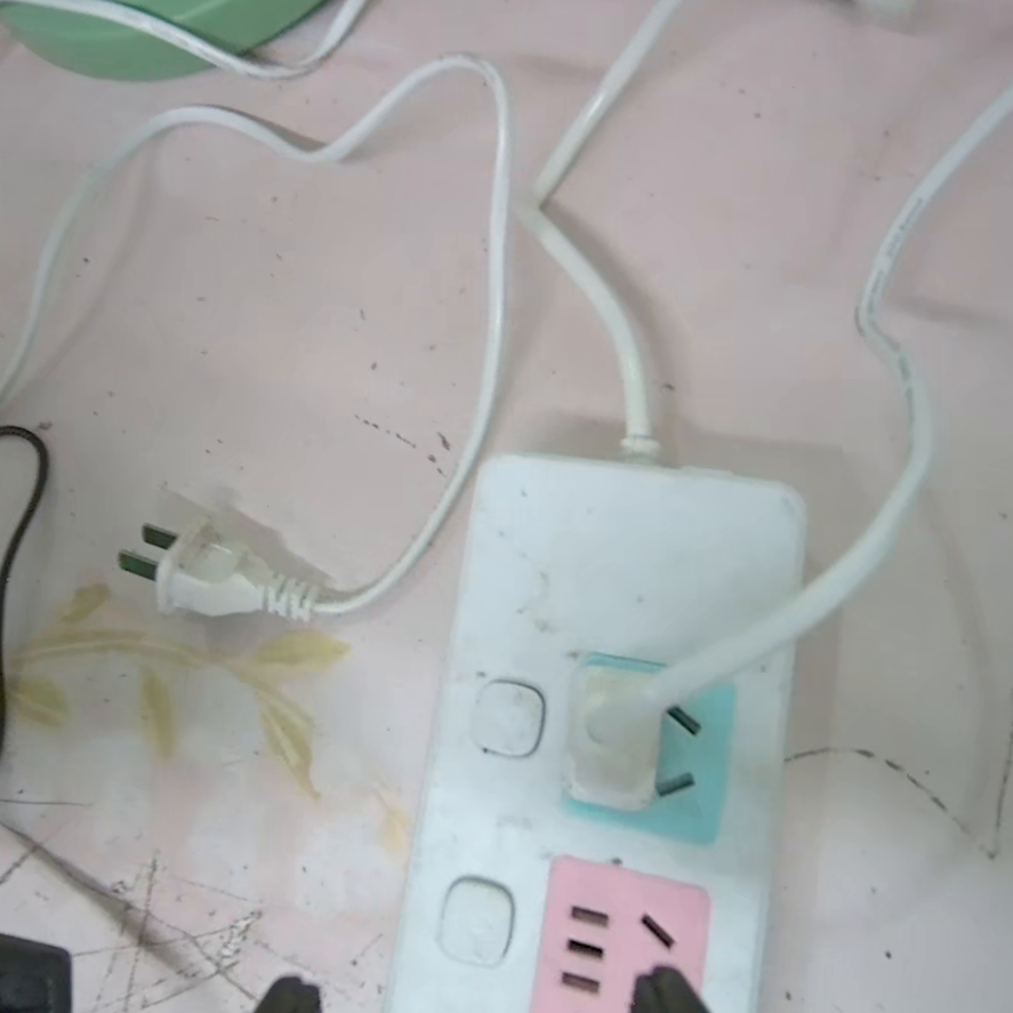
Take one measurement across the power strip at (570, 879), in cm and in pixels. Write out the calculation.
Physical size: about 8.0 cm
Edges: (412, 851), (767, 914)
Size in pixels = sqrt((767 - 412)^2 + (914 - 851)^2) = 361 px
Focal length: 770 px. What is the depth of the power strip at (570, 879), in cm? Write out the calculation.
Distance = focal length * physical size / size in pixels = 770 * 8.0 / 361 = 17.1 cm
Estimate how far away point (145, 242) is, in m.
0.265
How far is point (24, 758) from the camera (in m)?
0.236
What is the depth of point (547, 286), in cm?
23.1
